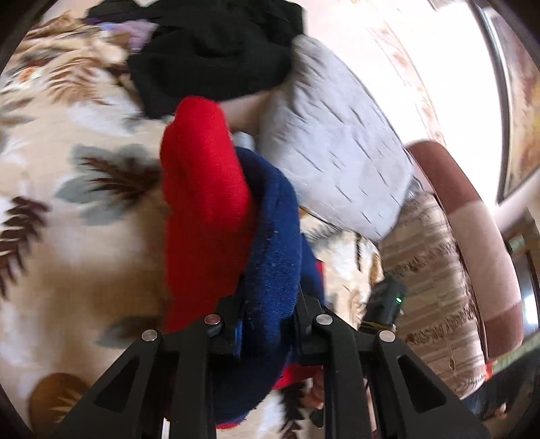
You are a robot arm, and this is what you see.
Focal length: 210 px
The distance from the camera to the striped fringed cloth located at x=431, y=287 exceeds that to the spot at pixel x=105, y=177 by 12 in.
From where the picture was taken, the black garment located at x=216, y=50 is about 11 in away.
Of the spot at pixel x=435, y=309 and the grey quilted pillow located at x=337, y=134, the one in front from the camera's view is the grey quilted pillow located at x=337, y=134.
distance from the black garment located at x=216, y=50 to the striped fringed cloth located at x=431, y=287 is roughly 34 in
The camera's distance to the spot at pixel x=116, y=130 comes out to 8 in.
Looking through the camera, the spot at pixel x=162, y=77 is about 11 in away.
Compared with the spot at pixel x=310, y=317, the spot at pixel x=311, y=75 is farther from the lens by 10 in.
Relative to the camera, the spot at pixel x=316, y=386 sits at a depth of 8 in.
